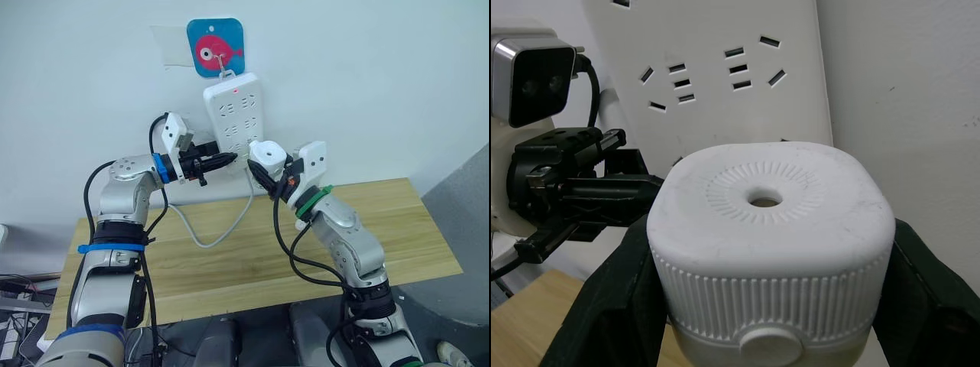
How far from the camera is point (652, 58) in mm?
131

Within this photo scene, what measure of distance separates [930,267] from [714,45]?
0.353 feet

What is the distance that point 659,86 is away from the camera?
0.14 meters

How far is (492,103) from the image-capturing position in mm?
126

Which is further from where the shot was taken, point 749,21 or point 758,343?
point 749,21

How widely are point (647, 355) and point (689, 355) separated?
12 millimetres

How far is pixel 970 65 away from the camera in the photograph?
4.28 inches

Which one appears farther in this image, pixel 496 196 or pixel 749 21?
pixel 496 196

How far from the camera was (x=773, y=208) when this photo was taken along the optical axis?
70 millimetres

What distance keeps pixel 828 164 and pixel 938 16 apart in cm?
7.6

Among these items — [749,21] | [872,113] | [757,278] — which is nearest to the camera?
[757,278]

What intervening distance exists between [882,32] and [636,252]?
12.1 centimetres

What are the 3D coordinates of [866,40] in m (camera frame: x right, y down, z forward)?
(0.053, -0.060, 0.121)

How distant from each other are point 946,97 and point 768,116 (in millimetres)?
71

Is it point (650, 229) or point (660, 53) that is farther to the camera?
point (660, 53)

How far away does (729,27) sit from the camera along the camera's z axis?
0.381 feet

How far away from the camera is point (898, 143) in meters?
0.14

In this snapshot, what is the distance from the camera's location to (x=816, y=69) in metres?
0.12

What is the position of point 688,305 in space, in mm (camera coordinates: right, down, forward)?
(-10, 26, 64)

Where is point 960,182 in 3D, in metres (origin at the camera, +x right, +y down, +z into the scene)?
(0.099, -0.001, 0.131)

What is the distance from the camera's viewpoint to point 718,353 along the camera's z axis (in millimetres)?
67

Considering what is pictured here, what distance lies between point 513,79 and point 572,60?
0.03 meters

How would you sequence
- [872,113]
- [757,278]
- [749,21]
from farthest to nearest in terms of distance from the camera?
[872,113] → [749,21] → [757,278]
